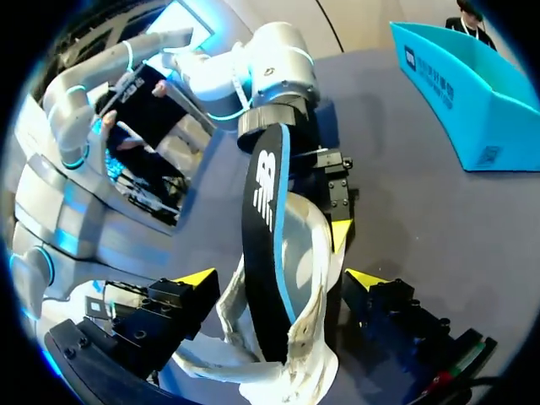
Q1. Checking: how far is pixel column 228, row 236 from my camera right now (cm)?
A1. 31.6

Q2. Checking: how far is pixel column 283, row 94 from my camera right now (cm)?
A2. 18.7

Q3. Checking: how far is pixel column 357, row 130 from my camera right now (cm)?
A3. 27.3

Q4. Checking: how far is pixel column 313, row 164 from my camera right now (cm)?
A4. 18.7

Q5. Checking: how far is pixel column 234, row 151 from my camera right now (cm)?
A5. 43.5

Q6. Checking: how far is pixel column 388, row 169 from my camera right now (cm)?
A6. 21.9

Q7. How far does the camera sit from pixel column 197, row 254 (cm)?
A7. 34.2

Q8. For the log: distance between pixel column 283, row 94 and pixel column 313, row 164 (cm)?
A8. 9.9

